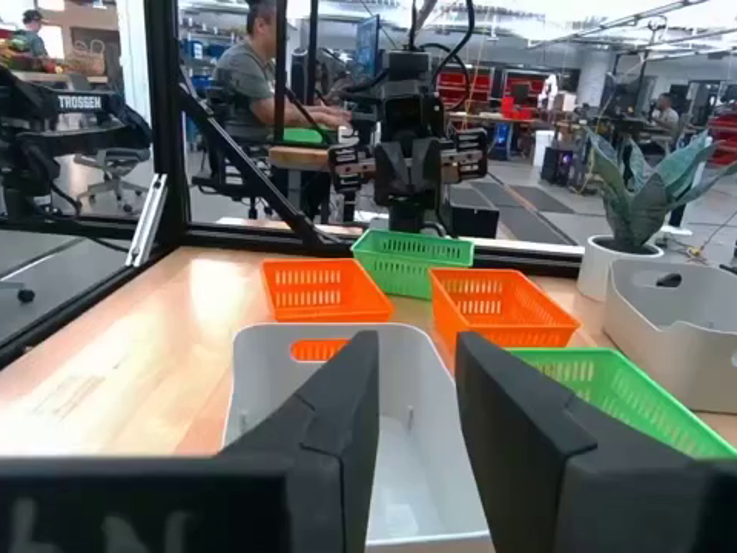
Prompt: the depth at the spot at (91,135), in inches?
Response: Looks like 34 in.

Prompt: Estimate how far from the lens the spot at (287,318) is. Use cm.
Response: The depth is 52 cm.

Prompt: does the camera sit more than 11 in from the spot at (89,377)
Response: yep

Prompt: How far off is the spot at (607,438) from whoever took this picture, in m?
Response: About 0.06 m.

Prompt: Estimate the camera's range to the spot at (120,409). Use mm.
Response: Estimated at 387 mm.

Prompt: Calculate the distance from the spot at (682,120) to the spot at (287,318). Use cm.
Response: About 413 cm, straight-line.

